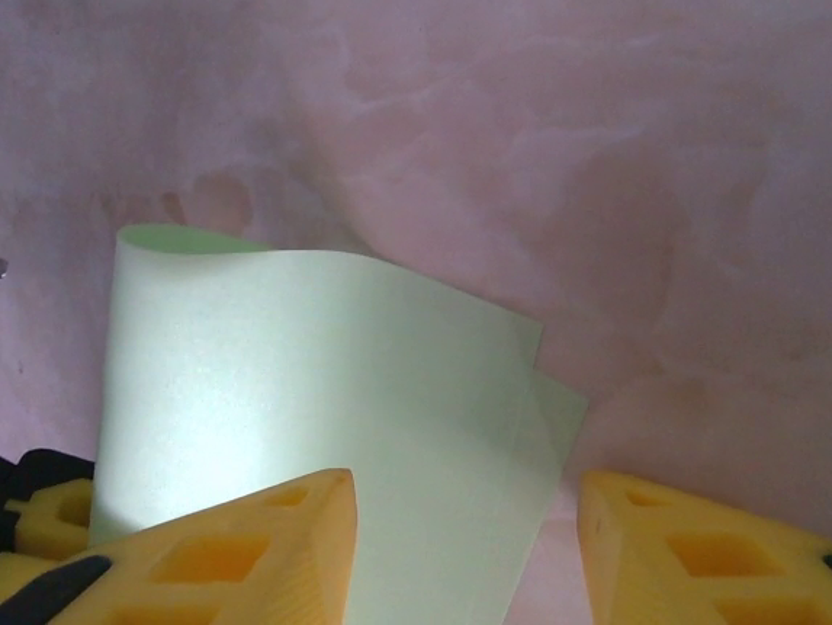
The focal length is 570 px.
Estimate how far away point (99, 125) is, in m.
0.17
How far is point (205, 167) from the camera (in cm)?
14.3
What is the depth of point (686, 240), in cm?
8.1
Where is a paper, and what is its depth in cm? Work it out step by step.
Location: (266, 367)
Edge pixels: (108, 359), (547, 502)
Size in pixels = √((547 - 108)² + (502 - 359)²) = 462 px
Real size ≈ 8.8 cm
Depth = focal length · real size / size in pixels = 570 · 8.8 / 462 = 10.9 cm
